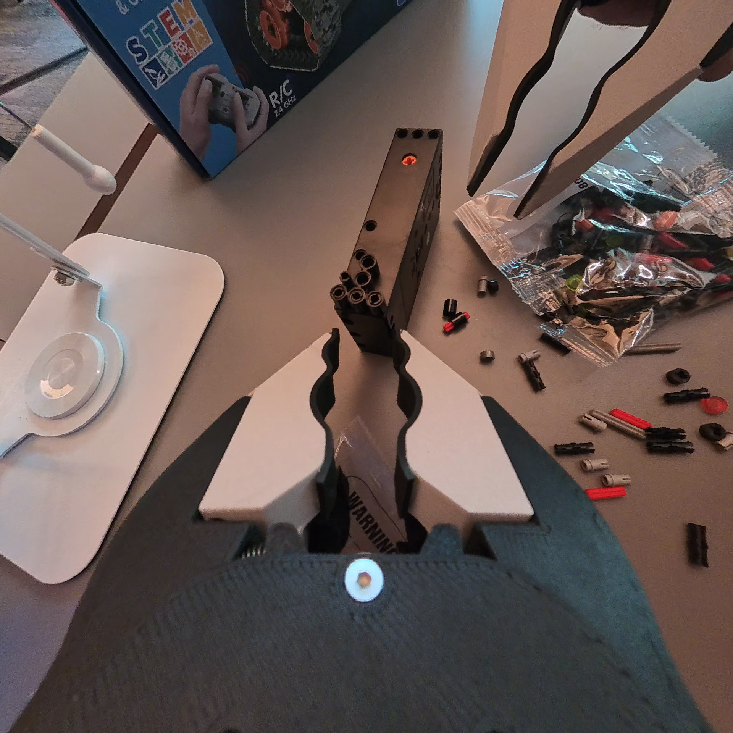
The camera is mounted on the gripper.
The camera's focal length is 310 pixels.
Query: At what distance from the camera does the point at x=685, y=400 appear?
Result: 14.6 centimetres
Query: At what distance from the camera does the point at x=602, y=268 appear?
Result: 16.2 centimetres
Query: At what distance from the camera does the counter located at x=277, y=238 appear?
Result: 22.6 centimetres
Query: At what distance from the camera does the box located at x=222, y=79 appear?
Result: 21.3 centimetres
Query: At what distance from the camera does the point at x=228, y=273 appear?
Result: 22.6 centimetres
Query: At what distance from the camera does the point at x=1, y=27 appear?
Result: 217.0 centimetres
